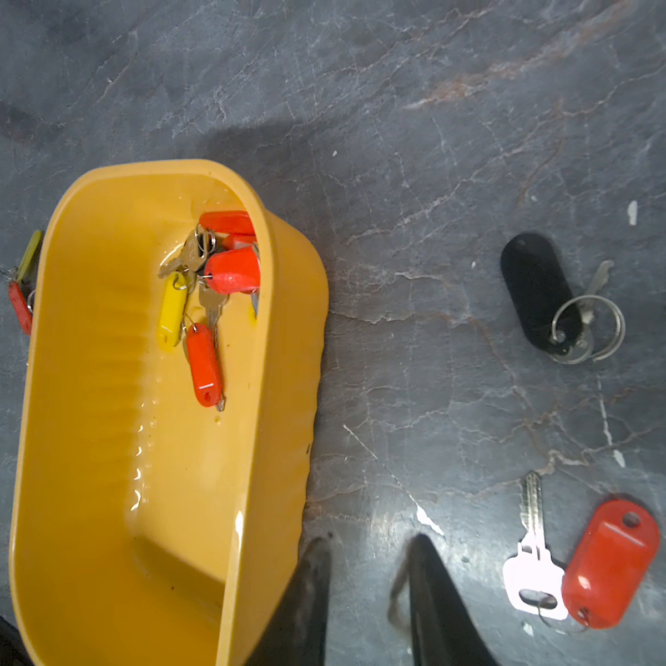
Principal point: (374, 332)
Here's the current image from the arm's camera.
(1) What would the coordinates of the red-tagged key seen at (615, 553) be in the camera's reference frame (x right, y down, z forward), in millimeters?
Solution: 94, 79, 143
